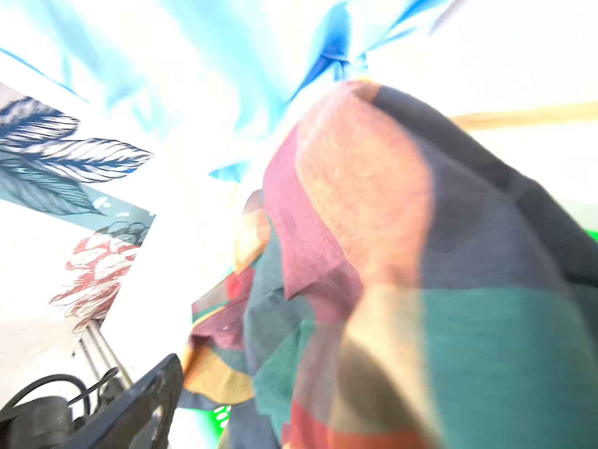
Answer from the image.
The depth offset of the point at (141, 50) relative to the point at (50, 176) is -319 mm.
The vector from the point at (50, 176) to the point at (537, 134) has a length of 798 mm.
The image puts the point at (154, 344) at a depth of 451 mm.
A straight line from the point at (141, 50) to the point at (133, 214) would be 541 mm long.
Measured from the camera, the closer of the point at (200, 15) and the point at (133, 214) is the point at (200, 15).
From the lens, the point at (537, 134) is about 237 mm away.
